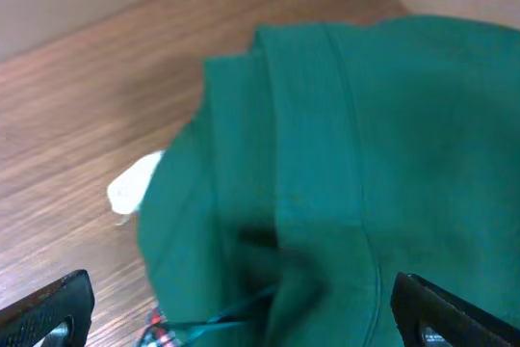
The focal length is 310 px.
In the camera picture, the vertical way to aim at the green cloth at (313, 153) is up.
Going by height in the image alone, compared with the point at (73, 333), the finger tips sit higher.
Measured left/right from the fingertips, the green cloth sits 3.3 centimeters right.
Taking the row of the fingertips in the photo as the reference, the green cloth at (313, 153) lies above it.
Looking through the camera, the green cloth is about 16.4 centimeters away.
